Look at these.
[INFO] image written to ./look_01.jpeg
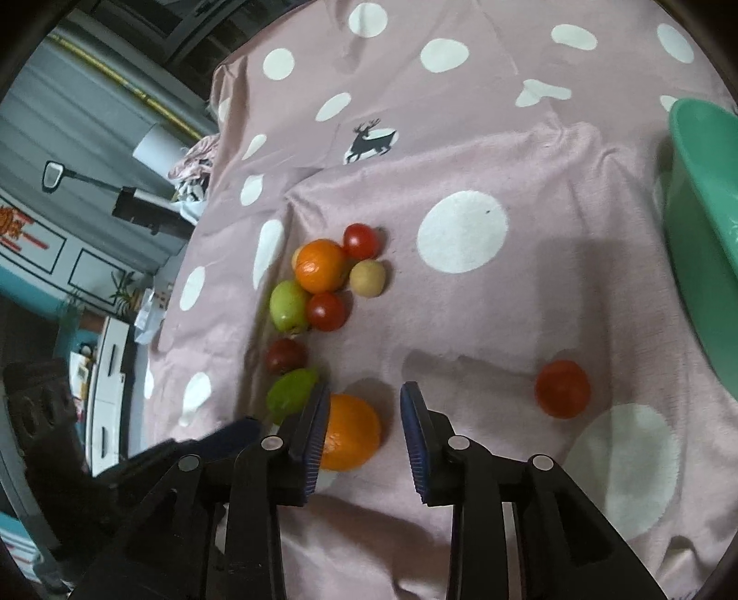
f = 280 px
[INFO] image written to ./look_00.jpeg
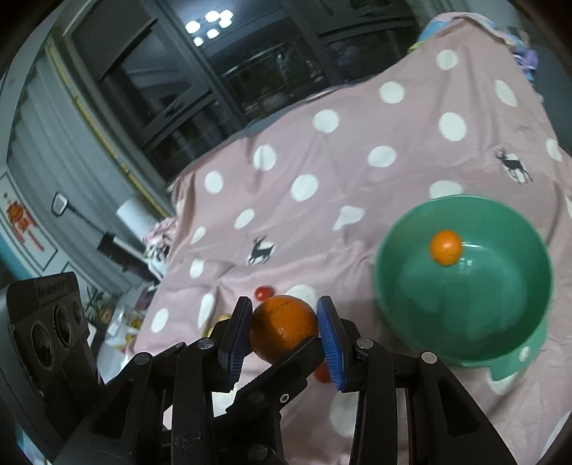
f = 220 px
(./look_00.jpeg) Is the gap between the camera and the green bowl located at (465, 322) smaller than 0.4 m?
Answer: Yes.
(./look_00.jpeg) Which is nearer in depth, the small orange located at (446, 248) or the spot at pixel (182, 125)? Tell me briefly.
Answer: The small orange located at (446, 248) is closer to the camera.
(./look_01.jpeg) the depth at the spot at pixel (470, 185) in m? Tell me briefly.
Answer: 0.191 m or so.
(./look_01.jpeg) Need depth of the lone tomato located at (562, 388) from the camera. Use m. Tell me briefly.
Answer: Roughly 0.105 m from the viewpoint.
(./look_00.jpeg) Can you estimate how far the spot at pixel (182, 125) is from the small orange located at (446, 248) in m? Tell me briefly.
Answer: Roughly 1.398 m.
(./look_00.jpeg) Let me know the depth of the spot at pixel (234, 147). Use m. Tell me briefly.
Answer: Roughly 0.589 m from the viewpoint.
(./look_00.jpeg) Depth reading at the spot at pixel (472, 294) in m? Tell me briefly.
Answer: Estimated at 0.191 m.
